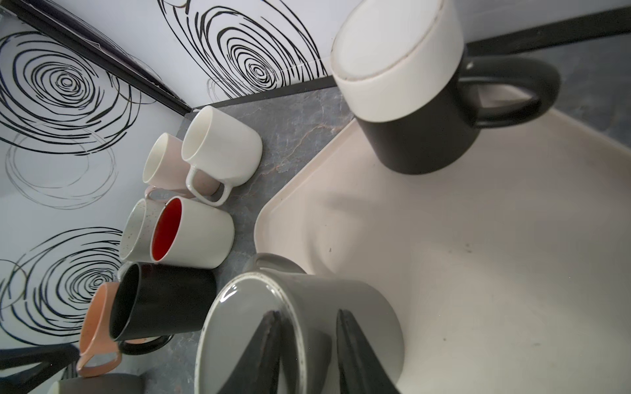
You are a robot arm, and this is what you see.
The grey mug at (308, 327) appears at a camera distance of 8.9 cm.
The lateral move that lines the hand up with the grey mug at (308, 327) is 0.1 cm right.
